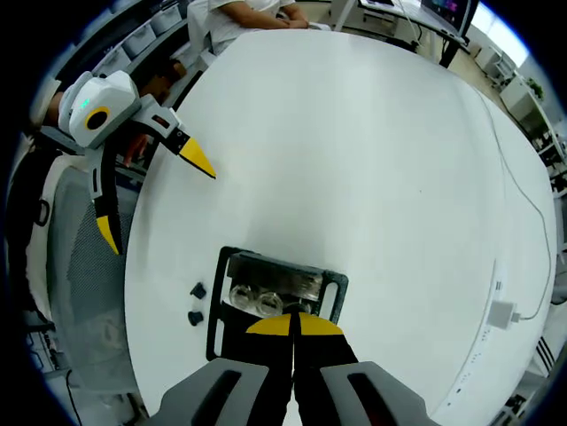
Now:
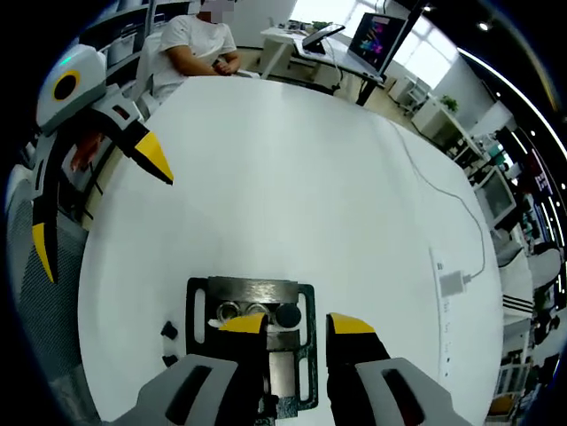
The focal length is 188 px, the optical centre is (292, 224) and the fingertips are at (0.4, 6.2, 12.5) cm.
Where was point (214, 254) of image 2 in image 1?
[252, 229]
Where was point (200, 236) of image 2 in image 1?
[240, 207]
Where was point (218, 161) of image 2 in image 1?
[270, 128]
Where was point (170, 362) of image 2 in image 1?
[195, 319]
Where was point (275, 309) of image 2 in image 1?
[290, 302]
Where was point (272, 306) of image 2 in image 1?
[287, 297]
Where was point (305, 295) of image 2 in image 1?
[337, 285]
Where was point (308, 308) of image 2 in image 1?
[336, 300]
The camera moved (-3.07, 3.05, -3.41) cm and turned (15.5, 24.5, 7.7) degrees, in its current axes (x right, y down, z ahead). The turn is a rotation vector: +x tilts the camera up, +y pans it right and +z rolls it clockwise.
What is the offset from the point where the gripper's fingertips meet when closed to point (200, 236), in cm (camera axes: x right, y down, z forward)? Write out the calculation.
Match in image 1: (240, 207)
Lens distortion: too large to triangulate
Depth ≈ 19.2 cm
Right of the camera ≈ -10.2 cm
Down from the camera ≈ 1.3 cm
Offset = (right, down, depth) - fingertips = (-10.2, 1.3, 19.2) - (0.4, 6.2, 12.5) = (-10.6, -4.9, 6.7) cm
Between the fingers? no
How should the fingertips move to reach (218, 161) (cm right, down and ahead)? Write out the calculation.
Match in image 1: (270, 128)
Lens distortion: too large to triangulate
Depth ≈ 24.0 cm
Right of the camera ≈ -10.4 cm
Down from the camera ≈ -8.9 cm
Offset = (right, down, depth) - fingertips = (-10.4, -8.9, 24.0) - (0.4, 6.2, 12.5) = (-10.8, -15.1, 11.5) cm
Between the fingers? no
